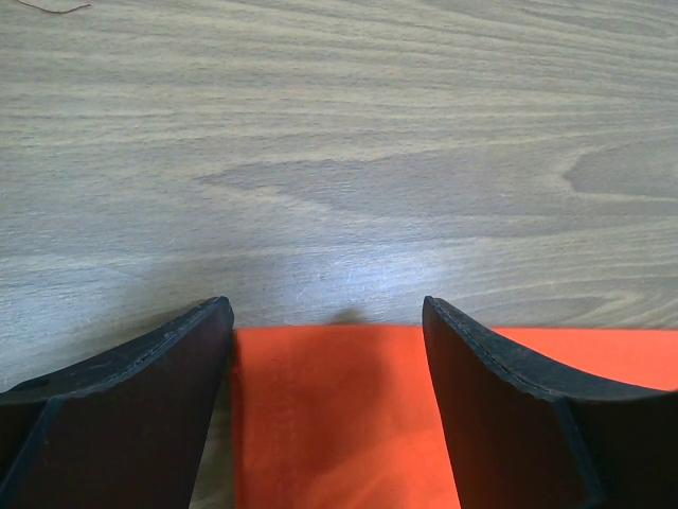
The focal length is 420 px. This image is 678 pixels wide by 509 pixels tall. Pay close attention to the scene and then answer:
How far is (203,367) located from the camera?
0.405 ft

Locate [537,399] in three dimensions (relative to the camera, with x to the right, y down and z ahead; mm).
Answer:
(31, 22, 65)

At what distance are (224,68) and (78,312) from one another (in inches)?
4.17

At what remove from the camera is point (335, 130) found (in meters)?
0.179

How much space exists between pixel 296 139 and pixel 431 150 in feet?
0.217

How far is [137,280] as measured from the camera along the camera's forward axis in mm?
144

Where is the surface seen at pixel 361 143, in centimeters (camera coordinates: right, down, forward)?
(0.9, -5.2, 18.3)

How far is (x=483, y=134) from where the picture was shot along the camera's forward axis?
209mm

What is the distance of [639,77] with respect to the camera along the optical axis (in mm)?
262

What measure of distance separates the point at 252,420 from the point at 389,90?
0.153m

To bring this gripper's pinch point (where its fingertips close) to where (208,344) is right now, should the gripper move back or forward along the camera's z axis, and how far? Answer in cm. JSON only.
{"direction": "back", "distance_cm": 2.1}

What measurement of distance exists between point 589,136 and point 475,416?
0.694ft

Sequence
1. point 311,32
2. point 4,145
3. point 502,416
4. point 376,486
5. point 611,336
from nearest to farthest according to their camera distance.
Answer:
point 502,416 < point 4,145 < point 376,486 < point 311,32 < point 611,336

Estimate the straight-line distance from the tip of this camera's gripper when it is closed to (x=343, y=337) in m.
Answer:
0.022

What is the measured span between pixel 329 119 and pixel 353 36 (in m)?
0.044

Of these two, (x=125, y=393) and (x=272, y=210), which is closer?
(x=125, y=393)

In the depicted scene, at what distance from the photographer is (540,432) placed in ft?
0.210

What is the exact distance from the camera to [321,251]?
0.559 ft

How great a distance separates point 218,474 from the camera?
0.479ft

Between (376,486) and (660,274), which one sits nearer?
(376,486)

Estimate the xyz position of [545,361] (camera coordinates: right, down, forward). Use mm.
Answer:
(43, 21, 87)

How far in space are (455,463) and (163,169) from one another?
0.137 m

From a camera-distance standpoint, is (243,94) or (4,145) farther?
(243,94)

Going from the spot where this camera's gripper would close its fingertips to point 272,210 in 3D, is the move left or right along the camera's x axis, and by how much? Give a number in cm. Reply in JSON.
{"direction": "left", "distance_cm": 2.2}

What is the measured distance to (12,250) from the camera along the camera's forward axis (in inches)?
5.19

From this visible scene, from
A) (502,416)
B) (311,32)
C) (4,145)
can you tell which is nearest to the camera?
(502,416)

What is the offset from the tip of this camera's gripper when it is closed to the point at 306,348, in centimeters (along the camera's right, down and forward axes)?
(-0.8, 1.7, 0.9)
